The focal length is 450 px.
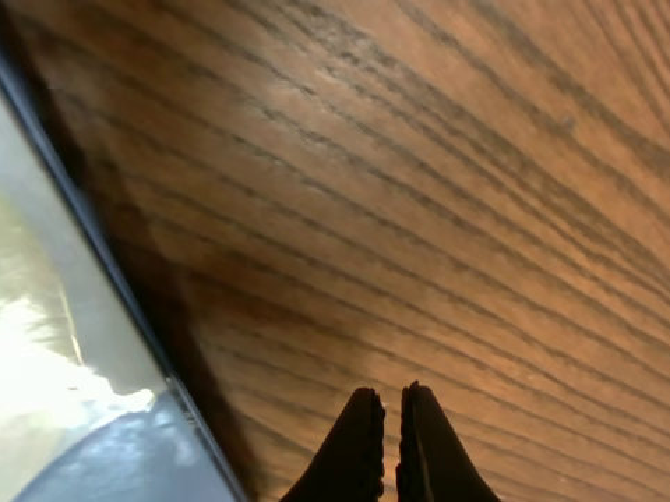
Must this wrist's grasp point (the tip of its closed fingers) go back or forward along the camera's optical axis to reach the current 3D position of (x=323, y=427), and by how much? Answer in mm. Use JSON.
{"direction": "forward", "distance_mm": 24}

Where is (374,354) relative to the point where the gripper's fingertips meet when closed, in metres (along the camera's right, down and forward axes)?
(0.002, -0.007, 0.021)

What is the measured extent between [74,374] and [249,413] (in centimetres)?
3.8

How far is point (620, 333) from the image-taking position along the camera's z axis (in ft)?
0.462

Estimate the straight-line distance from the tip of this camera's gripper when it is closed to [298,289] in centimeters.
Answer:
3.1

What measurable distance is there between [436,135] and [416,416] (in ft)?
0.194

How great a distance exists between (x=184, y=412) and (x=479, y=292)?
0.077 meters

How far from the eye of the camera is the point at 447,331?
0.120 m

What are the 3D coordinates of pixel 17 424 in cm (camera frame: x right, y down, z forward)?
(-6.1, 3.4, 9.4)

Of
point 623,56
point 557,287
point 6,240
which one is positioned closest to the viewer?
point 6,240

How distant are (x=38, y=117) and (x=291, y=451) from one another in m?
0.092

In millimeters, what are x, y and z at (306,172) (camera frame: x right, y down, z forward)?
(-6, -16, 95)

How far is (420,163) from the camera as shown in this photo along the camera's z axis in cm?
10.1

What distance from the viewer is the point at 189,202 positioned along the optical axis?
9.1 centimetres

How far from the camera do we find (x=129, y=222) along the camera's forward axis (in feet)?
0.293

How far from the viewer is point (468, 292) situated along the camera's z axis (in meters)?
0.117

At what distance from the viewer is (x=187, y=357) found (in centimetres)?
10.2

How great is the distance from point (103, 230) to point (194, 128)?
2.5cm

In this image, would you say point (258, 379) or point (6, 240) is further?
point (258, 379)

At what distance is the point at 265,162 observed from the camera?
92 millimetres

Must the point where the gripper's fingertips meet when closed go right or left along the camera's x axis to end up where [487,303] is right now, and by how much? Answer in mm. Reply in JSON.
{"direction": "right", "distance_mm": 33}

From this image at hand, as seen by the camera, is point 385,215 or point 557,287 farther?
point 557,287

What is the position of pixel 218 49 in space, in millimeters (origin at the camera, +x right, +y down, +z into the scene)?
(-21, -36, 83)

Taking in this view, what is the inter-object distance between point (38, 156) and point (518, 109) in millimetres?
97

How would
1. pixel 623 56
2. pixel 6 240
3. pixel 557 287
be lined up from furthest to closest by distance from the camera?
pixel 557 287, pixel 623 56, pixel 6 240

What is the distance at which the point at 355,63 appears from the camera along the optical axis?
0.090 meters
